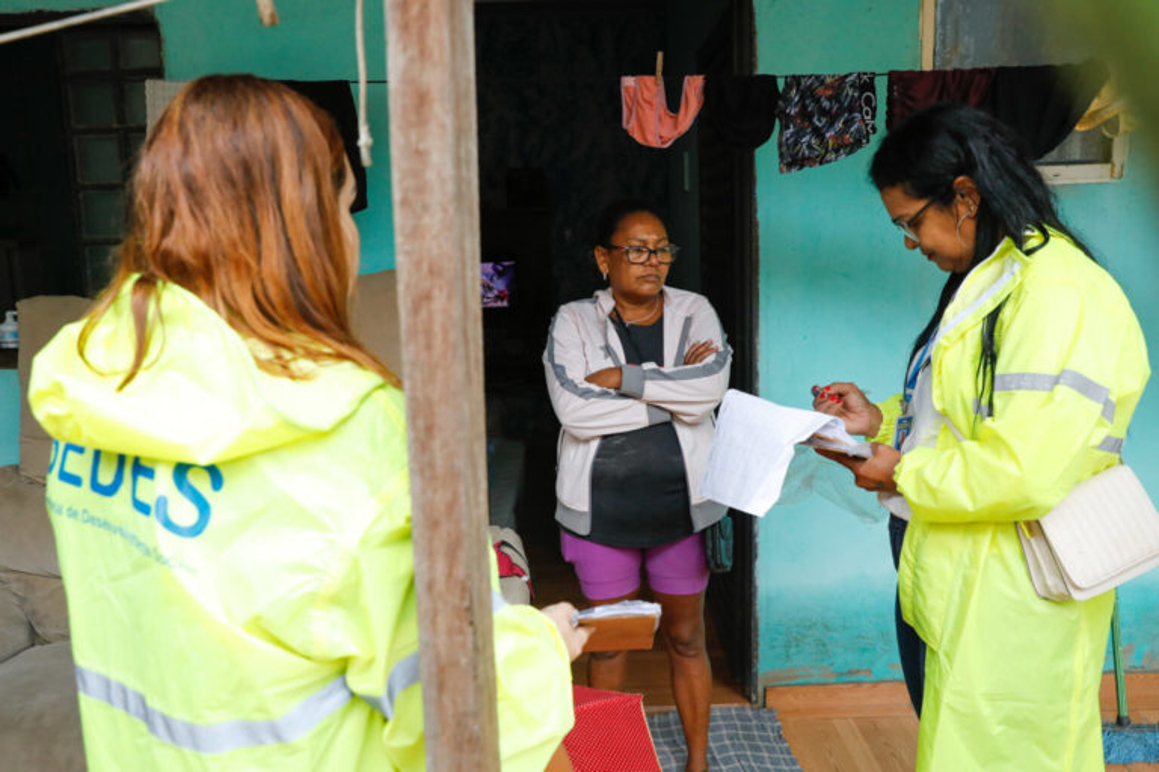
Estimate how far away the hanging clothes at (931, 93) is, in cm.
244.9
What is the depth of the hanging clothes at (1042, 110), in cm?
239.8
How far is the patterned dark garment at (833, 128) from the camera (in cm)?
252.9
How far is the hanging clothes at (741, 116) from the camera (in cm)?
245.9
